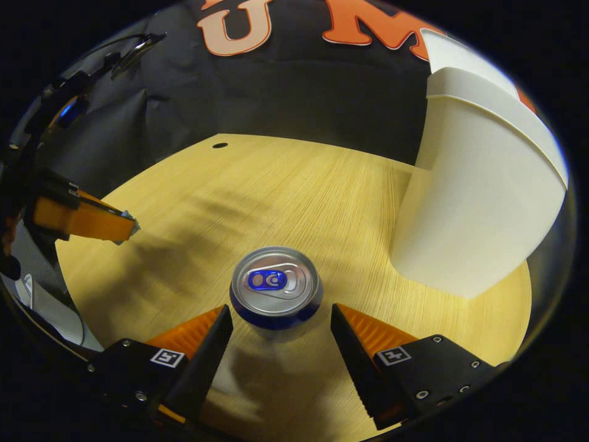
Measure how far pixel (156, 153) and pixel (444, 258) are from each other. Report lengths in m. Roughly is fine.
0.92 metres
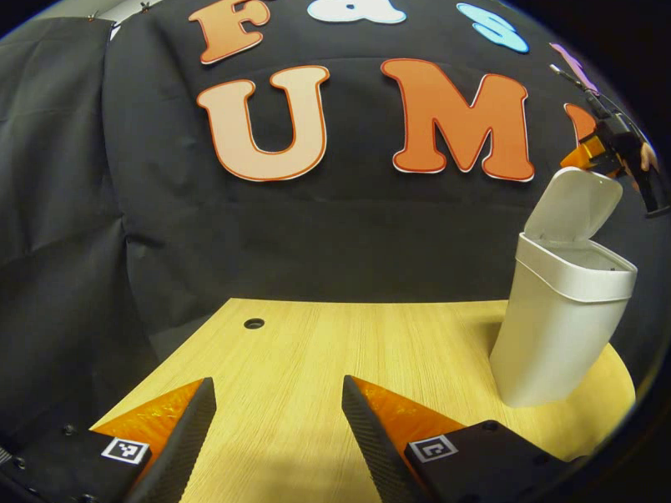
Measure how far pixel (409, 294) and the table at (286, 361) are from each other. Report lengths in m. Roughly is fine.
0.38 metres
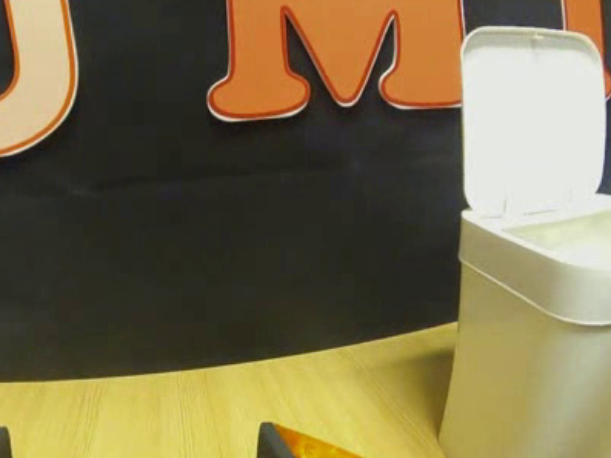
Measure how far pixel (14, 85) and pixel (451, 134) are from each other. Report lengths in m. Roughly is fine.
0.29 metres
